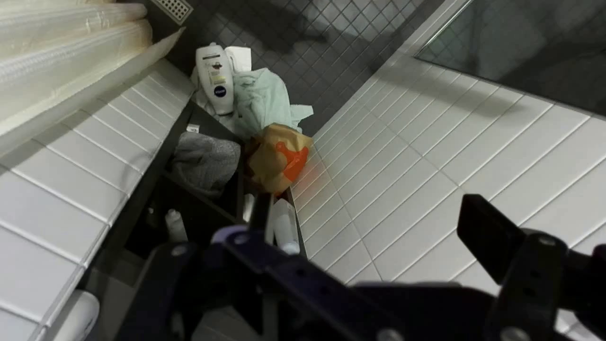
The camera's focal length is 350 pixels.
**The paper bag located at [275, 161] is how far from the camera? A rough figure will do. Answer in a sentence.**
The camera is separated from the paper bag located at [275, 161] by 105 centimetres.

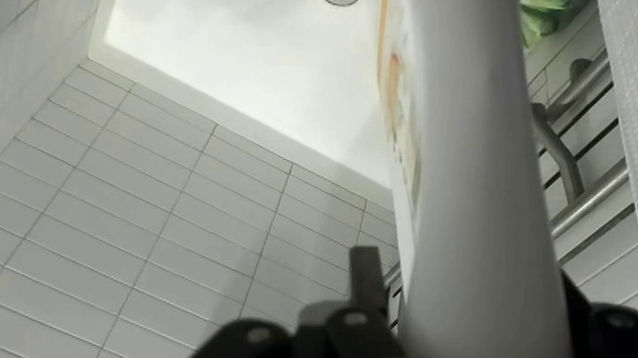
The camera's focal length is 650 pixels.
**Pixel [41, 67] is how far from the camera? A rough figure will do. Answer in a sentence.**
The camera is separated from pixel [41, 67] by 145 centimetres.

